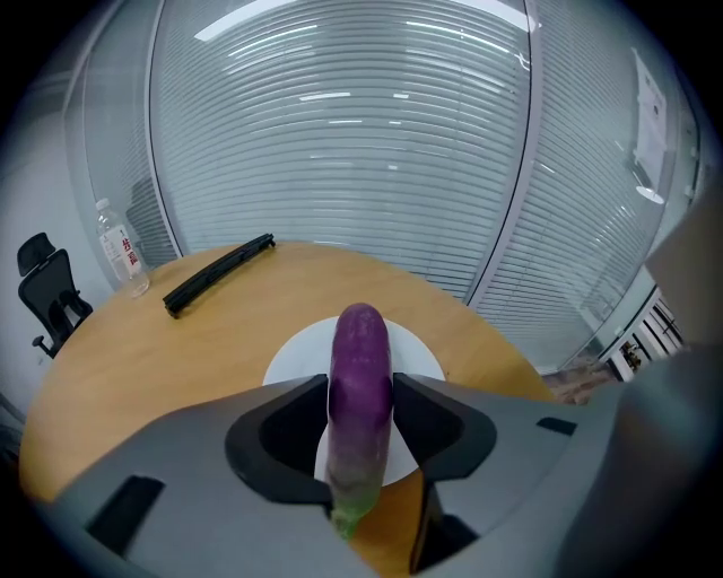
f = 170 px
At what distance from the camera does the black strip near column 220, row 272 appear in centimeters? roughly 26.3 cm
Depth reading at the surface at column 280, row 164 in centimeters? roughly 33.2 cm
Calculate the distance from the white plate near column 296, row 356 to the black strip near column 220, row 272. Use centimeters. roughly 23.9 cm
